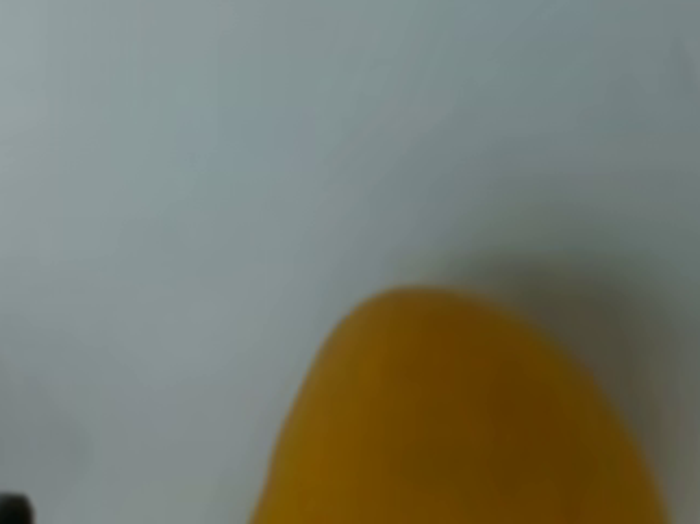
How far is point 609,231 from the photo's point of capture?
20.3cm

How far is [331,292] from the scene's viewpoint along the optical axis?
0.211m

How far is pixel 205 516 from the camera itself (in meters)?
0.218

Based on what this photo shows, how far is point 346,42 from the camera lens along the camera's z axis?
0.208 meters

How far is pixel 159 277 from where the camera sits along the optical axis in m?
0.216

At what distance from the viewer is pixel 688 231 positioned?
201mm

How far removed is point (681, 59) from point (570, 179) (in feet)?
0.082

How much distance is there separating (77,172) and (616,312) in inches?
3.53

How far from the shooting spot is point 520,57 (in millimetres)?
203

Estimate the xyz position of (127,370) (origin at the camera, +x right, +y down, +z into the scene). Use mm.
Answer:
(-36, 18, 218)

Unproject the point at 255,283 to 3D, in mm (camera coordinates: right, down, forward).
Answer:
(-15, 3, 213)

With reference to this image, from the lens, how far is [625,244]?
0.664 ft

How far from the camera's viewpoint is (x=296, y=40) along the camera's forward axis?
20.9 cm

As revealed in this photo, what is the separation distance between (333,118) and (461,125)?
2.1 centimetres

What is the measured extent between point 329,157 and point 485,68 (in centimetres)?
2.9

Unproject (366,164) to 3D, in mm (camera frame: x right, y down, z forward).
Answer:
(3, -16, 209)

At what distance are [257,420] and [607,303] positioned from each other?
0.060 meters
